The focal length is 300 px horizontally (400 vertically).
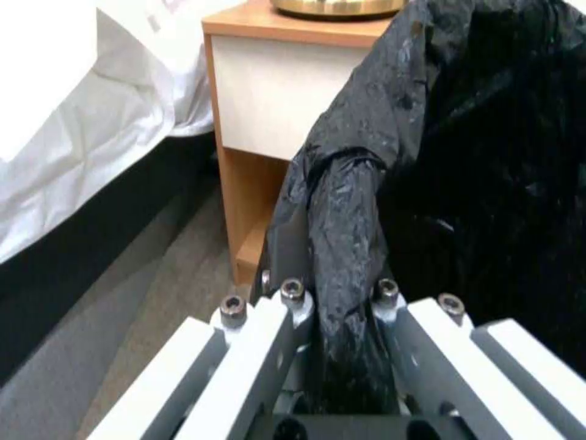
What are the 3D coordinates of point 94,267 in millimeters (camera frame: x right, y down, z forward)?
(-298, 56, 450)

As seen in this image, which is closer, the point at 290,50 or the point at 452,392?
the point at 452,392

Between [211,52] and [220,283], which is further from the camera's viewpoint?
[220,283]

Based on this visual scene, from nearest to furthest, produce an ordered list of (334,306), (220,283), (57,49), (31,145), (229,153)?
1. (334,306)
2. (57,49)
3. (31,145)
4. (229,153)
5. (220,283)

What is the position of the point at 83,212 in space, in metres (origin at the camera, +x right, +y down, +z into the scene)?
(-0.281, -0.006, 0.401)

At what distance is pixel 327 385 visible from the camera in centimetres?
9.0

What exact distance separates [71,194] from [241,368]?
0.359 metres

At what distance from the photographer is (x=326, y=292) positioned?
0.095m

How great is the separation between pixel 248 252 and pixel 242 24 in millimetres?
369

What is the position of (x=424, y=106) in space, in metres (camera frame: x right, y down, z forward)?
(0.059, -0.037, 0.129)

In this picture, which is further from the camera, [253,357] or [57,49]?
[57,49]

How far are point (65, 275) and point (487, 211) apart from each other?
0.488m

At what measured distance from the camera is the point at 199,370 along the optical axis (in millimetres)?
75

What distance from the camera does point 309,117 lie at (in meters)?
0.447

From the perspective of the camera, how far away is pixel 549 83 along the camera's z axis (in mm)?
154

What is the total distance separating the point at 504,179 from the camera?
0.187 metres

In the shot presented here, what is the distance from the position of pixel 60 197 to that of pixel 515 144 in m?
0.416

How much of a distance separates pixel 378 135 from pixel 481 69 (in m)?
0.082

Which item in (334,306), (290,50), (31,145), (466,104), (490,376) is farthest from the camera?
(290,50)

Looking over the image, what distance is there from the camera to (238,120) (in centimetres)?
49.7

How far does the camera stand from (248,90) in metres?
0.464

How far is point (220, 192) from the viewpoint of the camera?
950 mm

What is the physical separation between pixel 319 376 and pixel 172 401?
0.045m
